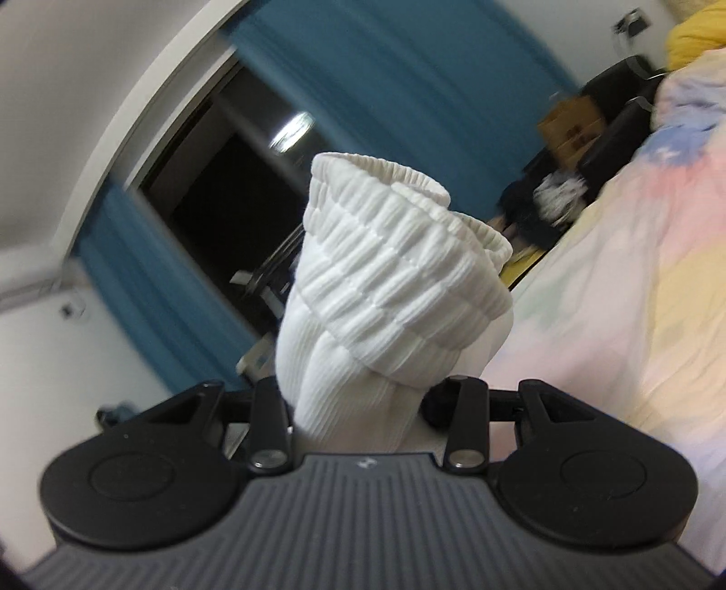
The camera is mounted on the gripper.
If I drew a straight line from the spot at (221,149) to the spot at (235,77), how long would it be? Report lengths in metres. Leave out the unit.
0.511
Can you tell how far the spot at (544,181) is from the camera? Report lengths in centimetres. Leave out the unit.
137.2
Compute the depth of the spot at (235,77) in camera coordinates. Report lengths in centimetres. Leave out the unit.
178.9
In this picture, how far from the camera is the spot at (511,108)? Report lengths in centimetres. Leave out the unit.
152.6
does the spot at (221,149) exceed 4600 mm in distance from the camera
No.
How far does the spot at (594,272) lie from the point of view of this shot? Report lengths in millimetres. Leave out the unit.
468
